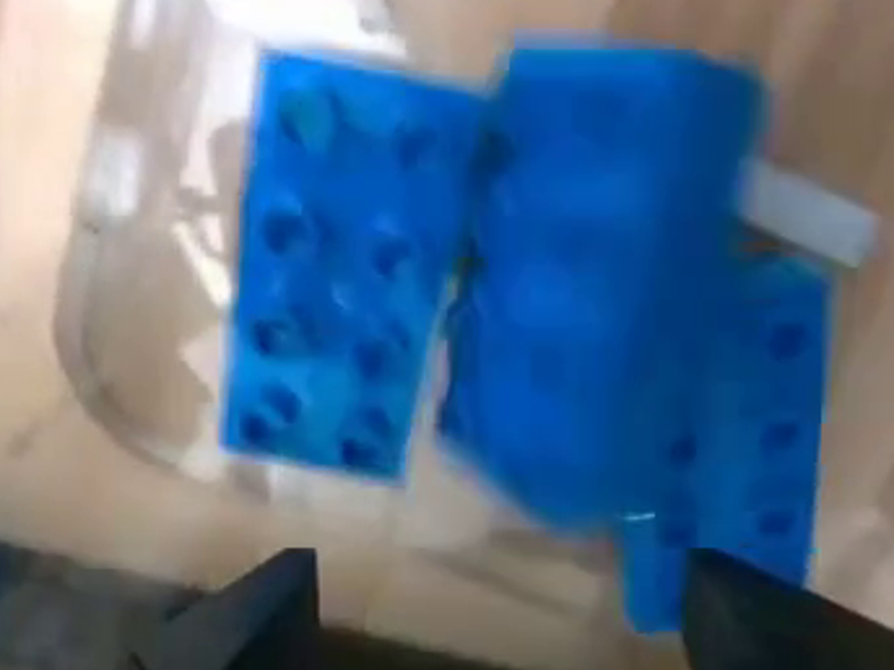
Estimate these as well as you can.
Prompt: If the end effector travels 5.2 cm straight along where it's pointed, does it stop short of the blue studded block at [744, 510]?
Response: No.

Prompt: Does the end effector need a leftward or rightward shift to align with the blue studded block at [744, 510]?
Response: Right.

